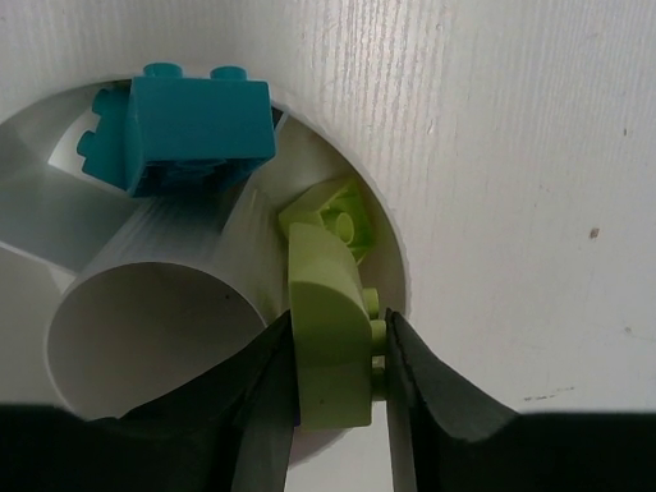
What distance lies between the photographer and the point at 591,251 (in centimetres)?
27.3

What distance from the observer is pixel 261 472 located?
0.321 feet

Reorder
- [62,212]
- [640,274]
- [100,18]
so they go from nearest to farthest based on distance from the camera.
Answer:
[62,212] < [100,18] < [640,274]

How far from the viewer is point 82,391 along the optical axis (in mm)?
148

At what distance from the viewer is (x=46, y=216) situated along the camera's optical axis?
6.71 inches

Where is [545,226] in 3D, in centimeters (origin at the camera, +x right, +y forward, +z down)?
(11.8, 26.5, -1.0)

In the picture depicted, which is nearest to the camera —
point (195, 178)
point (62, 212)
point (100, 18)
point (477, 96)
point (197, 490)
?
point (197, 490)

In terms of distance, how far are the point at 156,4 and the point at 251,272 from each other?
136mm

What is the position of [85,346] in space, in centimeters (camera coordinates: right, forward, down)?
(-6.9, 14.6, 2.9)

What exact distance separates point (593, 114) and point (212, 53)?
0.607 feet

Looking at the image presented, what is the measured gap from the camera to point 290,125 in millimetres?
226

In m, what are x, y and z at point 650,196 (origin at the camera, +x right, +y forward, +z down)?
(0.177, 0.262, -0.028)

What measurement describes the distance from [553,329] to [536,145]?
0.379 ft

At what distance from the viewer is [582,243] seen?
0.271m

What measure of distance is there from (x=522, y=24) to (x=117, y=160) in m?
0.183

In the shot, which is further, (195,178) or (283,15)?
(283,15)

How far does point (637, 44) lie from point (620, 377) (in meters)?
0.206

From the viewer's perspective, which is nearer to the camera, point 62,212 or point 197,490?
point 197,490

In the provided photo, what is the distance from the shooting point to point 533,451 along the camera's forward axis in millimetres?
32

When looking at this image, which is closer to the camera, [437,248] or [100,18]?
[100,18]

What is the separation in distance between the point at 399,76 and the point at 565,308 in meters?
0.168

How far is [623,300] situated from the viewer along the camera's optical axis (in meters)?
0.288

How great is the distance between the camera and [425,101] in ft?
0.769
